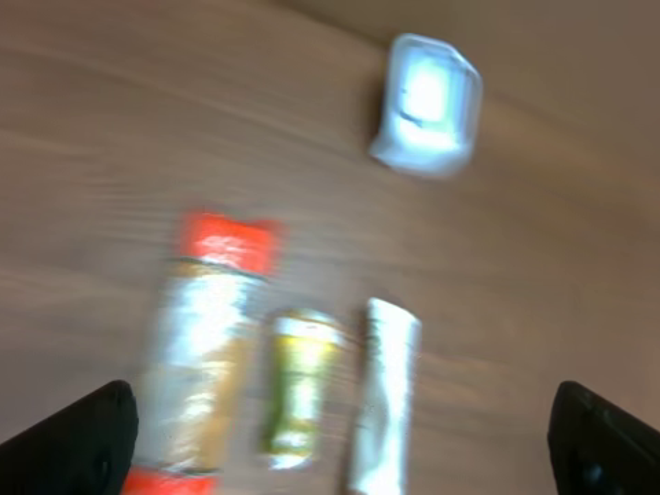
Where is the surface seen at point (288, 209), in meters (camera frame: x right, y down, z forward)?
(-0.046, -0.042, 0.498)

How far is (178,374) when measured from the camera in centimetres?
39.2

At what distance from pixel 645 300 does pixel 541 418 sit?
73.0 cm

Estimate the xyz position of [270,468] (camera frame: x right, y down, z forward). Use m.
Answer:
(-0.058, 0.215, 0.435)

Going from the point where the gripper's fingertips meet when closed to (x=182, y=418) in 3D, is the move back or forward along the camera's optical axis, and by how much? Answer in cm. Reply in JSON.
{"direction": "forward", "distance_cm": 29.1}

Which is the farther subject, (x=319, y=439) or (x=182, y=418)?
(x=319, y=439)

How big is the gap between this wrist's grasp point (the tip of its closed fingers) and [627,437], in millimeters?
54

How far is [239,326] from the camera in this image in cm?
43.7

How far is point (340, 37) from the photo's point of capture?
0.572 m

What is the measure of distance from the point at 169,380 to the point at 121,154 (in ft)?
0.748

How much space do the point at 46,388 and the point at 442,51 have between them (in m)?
0.519

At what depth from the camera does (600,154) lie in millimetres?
698

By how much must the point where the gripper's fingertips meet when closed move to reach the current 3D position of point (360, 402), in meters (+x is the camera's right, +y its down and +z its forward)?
(0.033, 0.133, 0.385)

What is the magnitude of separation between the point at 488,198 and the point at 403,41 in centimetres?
23.8

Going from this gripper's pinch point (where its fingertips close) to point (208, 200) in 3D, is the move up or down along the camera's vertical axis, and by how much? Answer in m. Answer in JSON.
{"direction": "up", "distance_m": 0.084}

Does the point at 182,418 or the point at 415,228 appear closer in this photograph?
the point at 182,418

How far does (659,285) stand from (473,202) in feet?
1.172

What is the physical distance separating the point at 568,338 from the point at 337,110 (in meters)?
0.432

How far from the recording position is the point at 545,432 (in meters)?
0.083

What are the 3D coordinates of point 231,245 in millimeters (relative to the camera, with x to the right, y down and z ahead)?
(-95, -2, 435)

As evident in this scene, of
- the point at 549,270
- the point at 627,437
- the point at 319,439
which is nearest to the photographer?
the point at 627,437

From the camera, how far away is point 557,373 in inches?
22.84

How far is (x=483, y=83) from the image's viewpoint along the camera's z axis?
641 mm

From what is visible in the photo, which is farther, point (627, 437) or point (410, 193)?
point (410, 193)

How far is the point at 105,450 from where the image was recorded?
0.280 feet

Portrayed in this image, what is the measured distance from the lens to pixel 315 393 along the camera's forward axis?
464 millimetres

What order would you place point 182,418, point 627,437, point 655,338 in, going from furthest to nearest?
point 655,338, point 182,418, point 627,437
